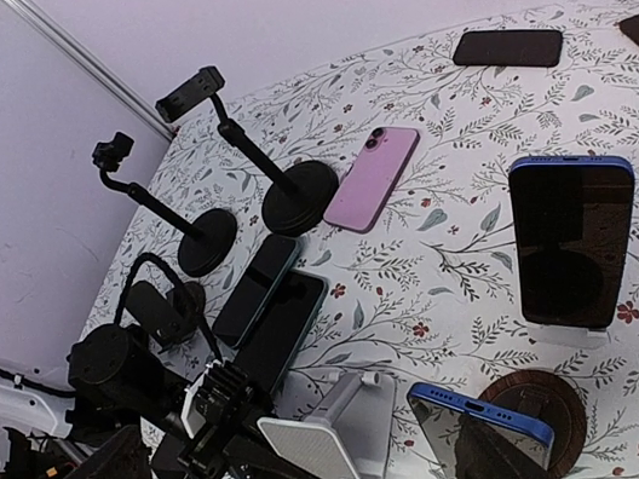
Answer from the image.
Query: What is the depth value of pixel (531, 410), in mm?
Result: 242 mm or so.
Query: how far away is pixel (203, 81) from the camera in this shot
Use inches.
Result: 14.9 in from the camera.
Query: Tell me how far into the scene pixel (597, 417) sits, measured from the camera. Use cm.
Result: Roughly 23.3 cm from the viewpoint.
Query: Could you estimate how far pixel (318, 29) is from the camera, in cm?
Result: I'd say 63.1 cm.
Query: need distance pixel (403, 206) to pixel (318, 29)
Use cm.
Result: ~38.2 cm
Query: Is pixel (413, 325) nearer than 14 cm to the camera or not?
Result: No
